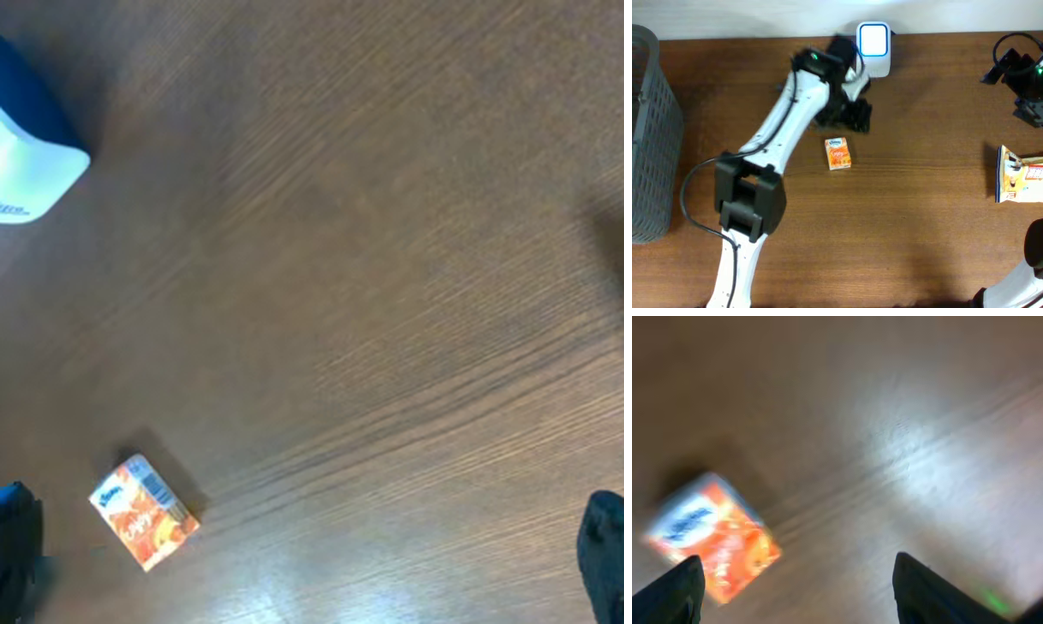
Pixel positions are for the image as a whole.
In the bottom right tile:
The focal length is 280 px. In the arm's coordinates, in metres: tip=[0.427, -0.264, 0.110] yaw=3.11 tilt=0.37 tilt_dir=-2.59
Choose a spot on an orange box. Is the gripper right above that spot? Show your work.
Orange box: pixel (713, 540)
Going straight down, the gripper lands at: (750, 477)
Gap right in the image ≈ -0.028 m
Gap up in the image ≈ -0.033 m
Image right, in the arm's axes = (cos(yaw), sin(yaw)) = (cos(3.11), sin(3.11)) = (-1.000, 0.032)
Image up, in the arm's axes = (-sin(yaw), cos(yaw)) = (-0.032, -1.000)
Move = gap right × image right + gap up × image up = -0.028 × (-1.000, 0.032) + (-0.033) × (-0.032, -1.000) = (0.029, 0.032) m
New position = tip + move = (0.427, -0.264) + (0.029, 0.032) = (0.456, -0.232) m
Length of the move = √(0.029² + 0.032²) = 0.043 m
Lined up (within 0.02 m)? 0.043 ≥ 0.02, so no
